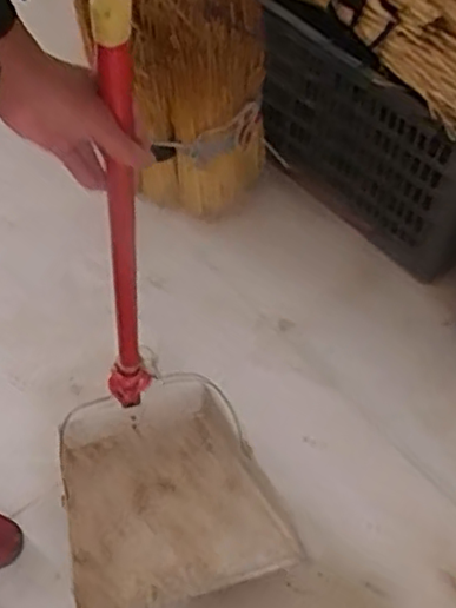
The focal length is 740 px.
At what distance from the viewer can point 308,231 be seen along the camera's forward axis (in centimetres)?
127.6

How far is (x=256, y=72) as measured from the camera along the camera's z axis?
110.9 centimetres

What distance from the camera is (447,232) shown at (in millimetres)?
1217

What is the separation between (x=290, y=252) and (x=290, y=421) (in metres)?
0.309

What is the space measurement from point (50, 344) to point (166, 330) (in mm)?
187

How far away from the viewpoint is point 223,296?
3.964 ft

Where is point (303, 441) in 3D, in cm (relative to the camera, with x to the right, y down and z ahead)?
(10.8, 20.0, 107.3)

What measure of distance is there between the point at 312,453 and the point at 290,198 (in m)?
0.458

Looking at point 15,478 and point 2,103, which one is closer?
point 2,103

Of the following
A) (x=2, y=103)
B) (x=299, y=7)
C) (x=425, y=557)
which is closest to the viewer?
(x=2, y=103)

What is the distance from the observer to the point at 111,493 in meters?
0.961

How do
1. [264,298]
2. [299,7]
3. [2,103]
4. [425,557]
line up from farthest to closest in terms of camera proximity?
[264,298], [299,7], [425,557], [2,103]

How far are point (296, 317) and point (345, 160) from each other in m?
0.255

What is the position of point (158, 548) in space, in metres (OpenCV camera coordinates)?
(-0.088, 0.312, 0.909)

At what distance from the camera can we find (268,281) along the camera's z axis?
1234 mm

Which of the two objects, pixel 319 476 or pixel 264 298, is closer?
pixel 319 476

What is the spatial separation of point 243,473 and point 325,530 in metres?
0.147

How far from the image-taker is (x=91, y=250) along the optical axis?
1.219 meters

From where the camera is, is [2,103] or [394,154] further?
[394,154]

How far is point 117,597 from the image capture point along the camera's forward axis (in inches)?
33.61

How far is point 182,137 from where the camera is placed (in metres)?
1.149

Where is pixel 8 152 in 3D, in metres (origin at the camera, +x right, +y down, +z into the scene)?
(-0.372, -0.254, 1.247)

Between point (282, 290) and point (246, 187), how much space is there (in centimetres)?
20.3
